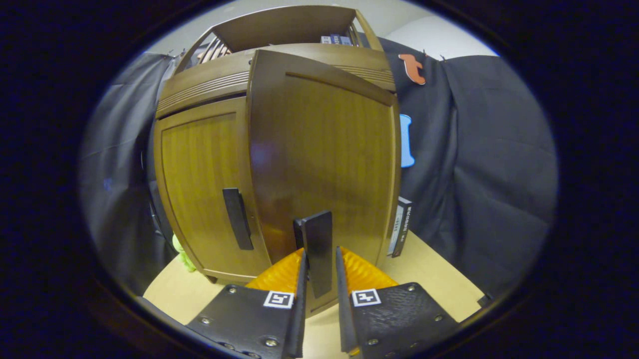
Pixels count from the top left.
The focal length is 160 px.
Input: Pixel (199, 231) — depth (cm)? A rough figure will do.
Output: Looks like 27 cm.
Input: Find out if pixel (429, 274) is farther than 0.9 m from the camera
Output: no
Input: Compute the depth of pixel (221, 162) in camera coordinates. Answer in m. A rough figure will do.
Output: Estimated at 0.23 m.
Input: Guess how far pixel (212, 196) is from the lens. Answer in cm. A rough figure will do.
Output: About 25 cm from the camera.
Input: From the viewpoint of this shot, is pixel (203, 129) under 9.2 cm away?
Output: no
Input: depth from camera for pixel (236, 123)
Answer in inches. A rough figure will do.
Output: Somewhere near 9 in.
